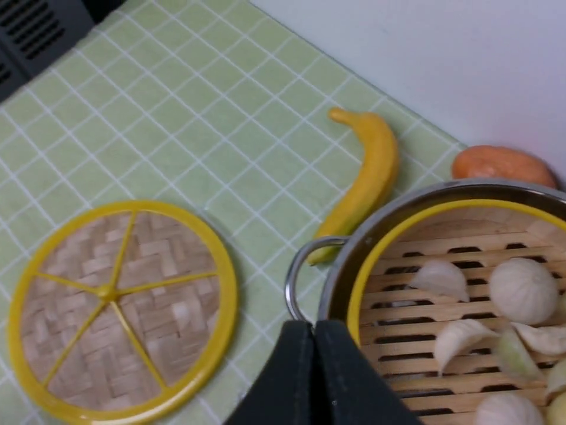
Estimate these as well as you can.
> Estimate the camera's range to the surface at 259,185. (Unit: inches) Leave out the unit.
21.8
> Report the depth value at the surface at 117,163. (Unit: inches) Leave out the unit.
23.4
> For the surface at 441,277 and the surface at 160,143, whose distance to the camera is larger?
surface at 160,143
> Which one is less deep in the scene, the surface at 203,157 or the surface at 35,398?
surface at 35,398
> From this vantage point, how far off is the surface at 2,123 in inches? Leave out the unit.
25.3
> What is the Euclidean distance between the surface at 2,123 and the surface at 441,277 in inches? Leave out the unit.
20.9
